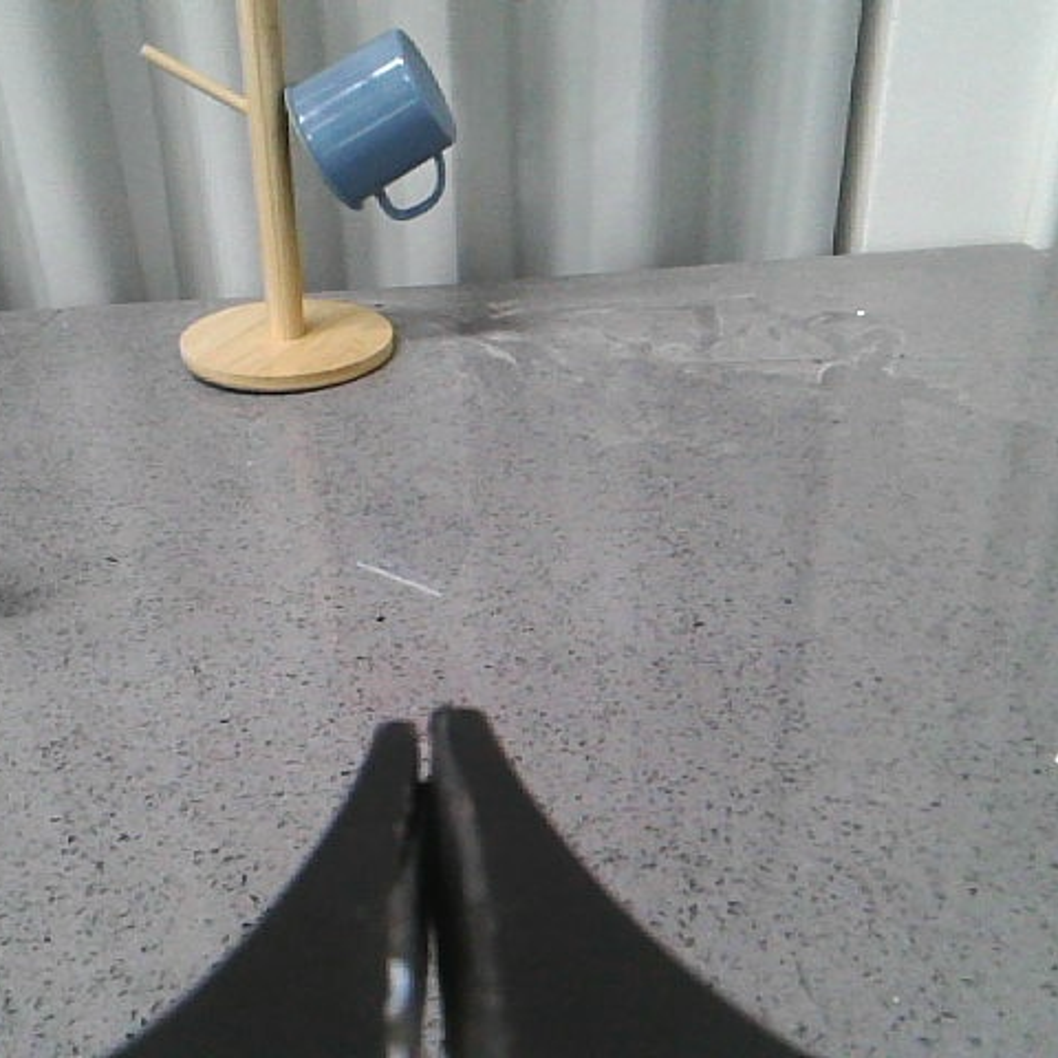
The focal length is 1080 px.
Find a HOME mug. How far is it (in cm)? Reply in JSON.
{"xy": [371, 115], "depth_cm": 54.9}
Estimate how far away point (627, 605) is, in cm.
38.9
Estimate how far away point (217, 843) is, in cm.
29.6
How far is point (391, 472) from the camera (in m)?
0.499
